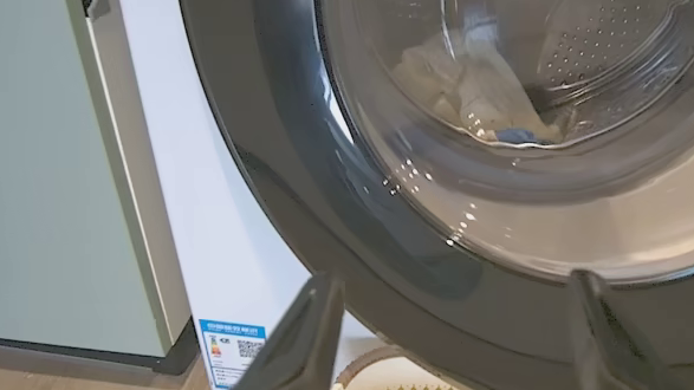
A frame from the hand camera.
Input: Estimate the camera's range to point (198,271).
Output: Approx. 57.4cm
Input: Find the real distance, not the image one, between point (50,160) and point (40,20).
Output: Approx. 12.5cm
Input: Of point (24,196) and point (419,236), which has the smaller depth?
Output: Point (419,236)
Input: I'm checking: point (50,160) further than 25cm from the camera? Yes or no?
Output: Yes
